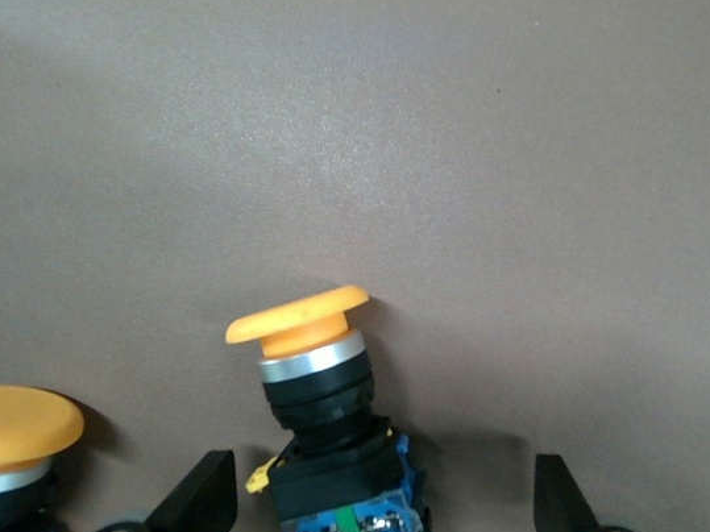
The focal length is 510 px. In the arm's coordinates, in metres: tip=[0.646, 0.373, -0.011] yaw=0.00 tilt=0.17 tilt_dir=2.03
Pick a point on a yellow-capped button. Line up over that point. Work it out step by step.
Yellow-capped button: pixel (41, 422)
Where the gripper would land: (390, 465)
Offset right in the picture ≈ -0.096 m
Offset up in the picture ≈ 0.020 m
Picture right, in the arm's axes = (cos(yaw), sin(yaw)) = (cos(0.00), sin(0.00)) = (1.000, 0.000)
Picture up, in the arm's axes = (-sin(yaw), cos(yaw)) = (0.000, 1.000)
Move = offset right × picture right + offset up × picture up = -0.096 × (1.000, 0.000) + 0.020 × (0.000, 1.000) = (-0.096, 0.020) m
New position = tip + move = (0.646, 0.373) + (-0.096, 0.020) = (0.550, 0.393) m
Length of the move = √((-0.096)² + 0.020²) = 0.098 m
Lined up before moving (within 0.02 m)? 0.098 ≥ 0.02, so no
